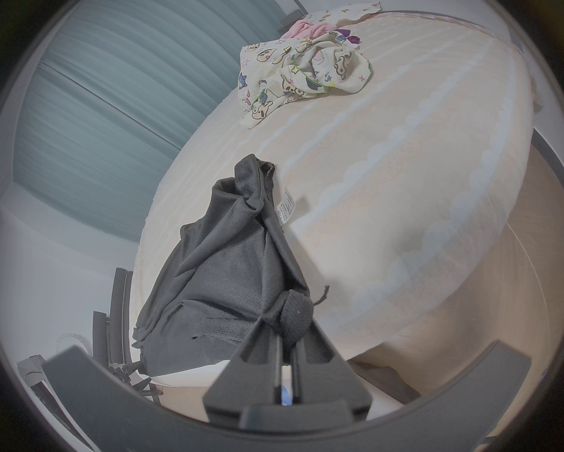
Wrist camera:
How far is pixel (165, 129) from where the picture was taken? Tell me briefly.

The estimated depth of pixel (165, 129) from the camera is 1.083m.

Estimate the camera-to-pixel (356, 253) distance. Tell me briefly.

Looking through the camera, pixel (356, 253) is about 0.095m away.

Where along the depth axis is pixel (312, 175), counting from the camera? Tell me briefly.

Pixel (312, 175) sits 0.142m from the camera.

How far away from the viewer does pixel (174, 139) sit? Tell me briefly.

The range from the camera to pixel (174, 139) is 1.194m.

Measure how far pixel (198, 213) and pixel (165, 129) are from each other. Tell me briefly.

The segment joining pixel (198, 213) and pixel (165, 129) has a length of 1.550m.

